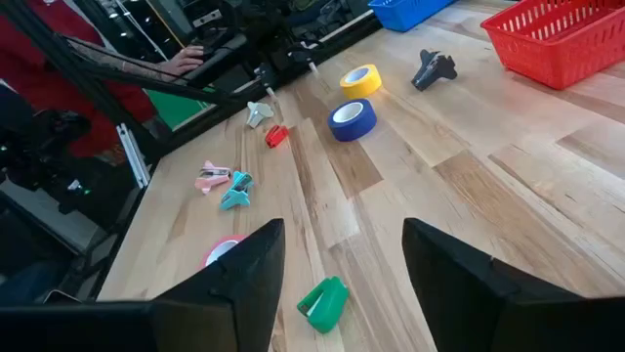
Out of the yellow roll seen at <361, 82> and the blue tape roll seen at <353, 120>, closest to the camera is the blue tape roll.
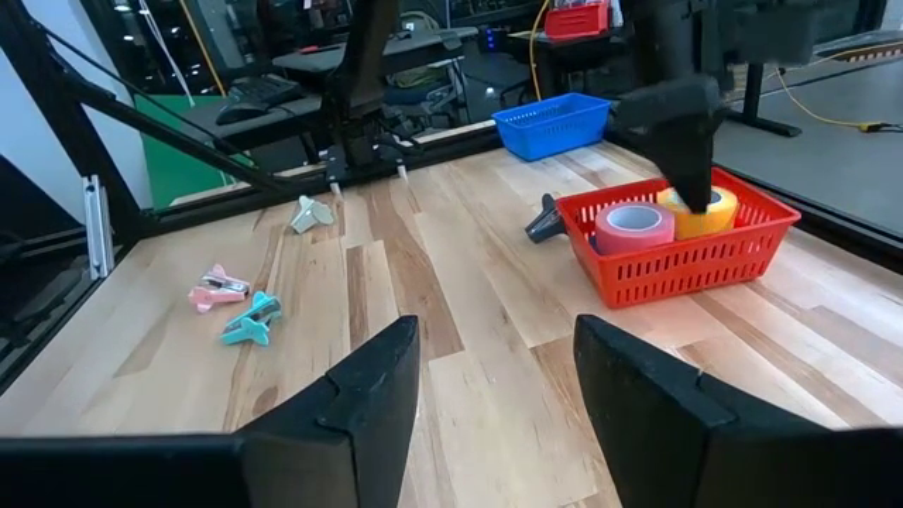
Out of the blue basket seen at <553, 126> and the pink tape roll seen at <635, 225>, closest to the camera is the pink tape roll.
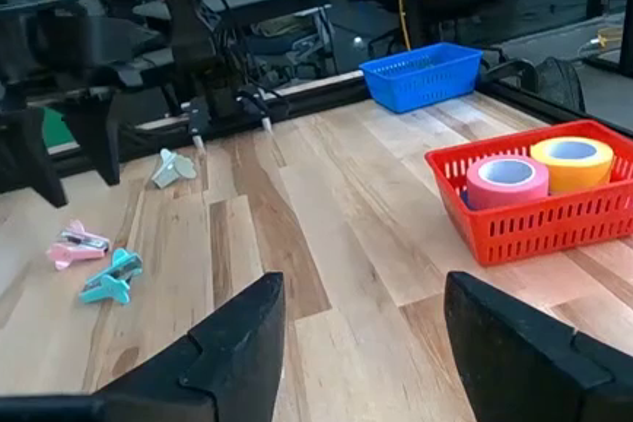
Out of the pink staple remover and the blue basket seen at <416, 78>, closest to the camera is the pink staple remover.
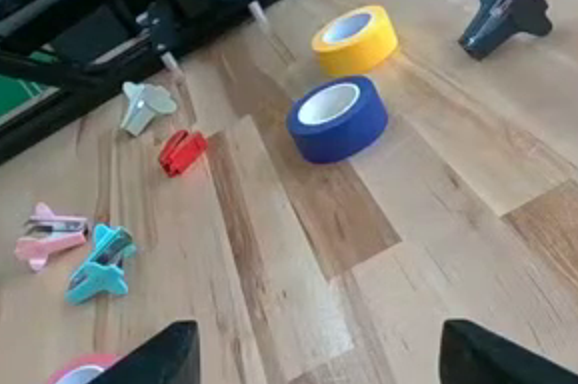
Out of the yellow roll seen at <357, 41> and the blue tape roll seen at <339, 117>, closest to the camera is the blue tape roll.
